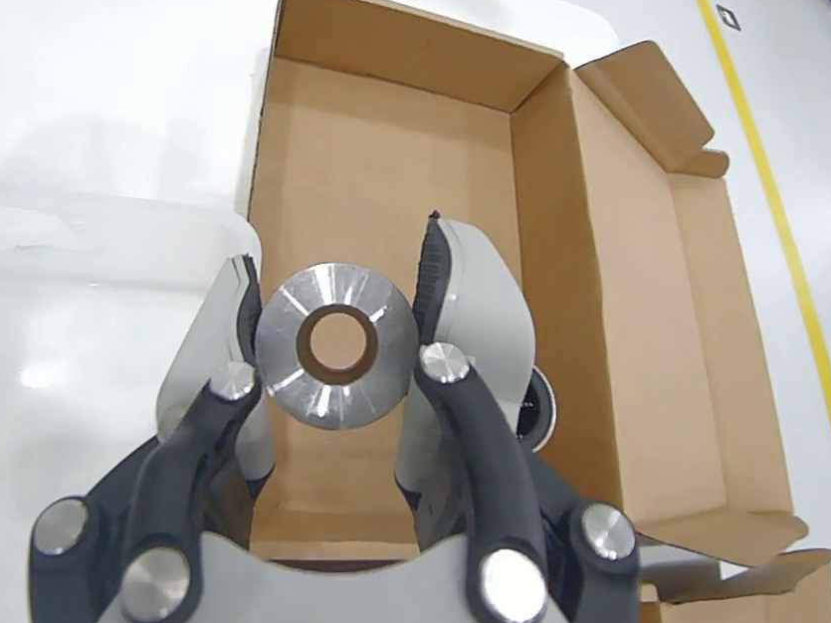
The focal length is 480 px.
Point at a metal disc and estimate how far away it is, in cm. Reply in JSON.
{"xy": [325, 396], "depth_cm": 11.3}
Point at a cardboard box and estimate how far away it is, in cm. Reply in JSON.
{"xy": [392, 114], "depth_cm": 36.5}
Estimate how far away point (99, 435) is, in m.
0.251
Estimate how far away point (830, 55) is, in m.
2.194
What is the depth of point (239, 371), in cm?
9.0
